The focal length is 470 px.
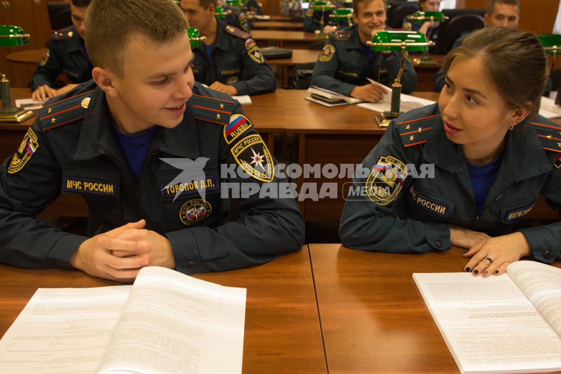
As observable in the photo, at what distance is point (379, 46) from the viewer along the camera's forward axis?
6.82 ft

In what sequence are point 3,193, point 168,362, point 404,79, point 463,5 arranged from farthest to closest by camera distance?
point 463,5 > point 404,79 > point 3,193 > point 168,362

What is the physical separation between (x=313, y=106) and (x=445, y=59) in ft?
4.11

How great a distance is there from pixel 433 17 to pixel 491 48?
253 centimetres

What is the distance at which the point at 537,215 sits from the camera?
232 centimetres

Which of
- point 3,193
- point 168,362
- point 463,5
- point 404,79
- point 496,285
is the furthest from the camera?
point 463,5

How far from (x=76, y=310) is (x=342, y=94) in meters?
2.04

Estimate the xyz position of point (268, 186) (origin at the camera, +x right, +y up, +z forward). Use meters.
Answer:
(-0.03, 0.00, 1.17)

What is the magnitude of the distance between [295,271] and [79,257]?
17.8 inches

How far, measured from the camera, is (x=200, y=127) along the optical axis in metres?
1.20

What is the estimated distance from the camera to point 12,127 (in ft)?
6.86

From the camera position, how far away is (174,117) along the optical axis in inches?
42.9

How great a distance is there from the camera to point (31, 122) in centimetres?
214

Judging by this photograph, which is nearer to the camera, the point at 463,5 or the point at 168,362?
the point at 168,362

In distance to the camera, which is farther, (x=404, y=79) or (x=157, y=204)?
(x=404, y=79)

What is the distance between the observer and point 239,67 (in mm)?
3091

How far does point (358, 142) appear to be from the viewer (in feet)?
7.08

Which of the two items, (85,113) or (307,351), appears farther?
(85,113)

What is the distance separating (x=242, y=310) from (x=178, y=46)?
1.89ft

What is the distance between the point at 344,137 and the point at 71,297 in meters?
1.49

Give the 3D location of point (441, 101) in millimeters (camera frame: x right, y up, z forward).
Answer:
(415, 220, 1202)

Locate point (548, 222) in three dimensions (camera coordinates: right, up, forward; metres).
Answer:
(1.47, -0.19, 2.54)

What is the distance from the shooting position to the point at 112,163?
3.82ft
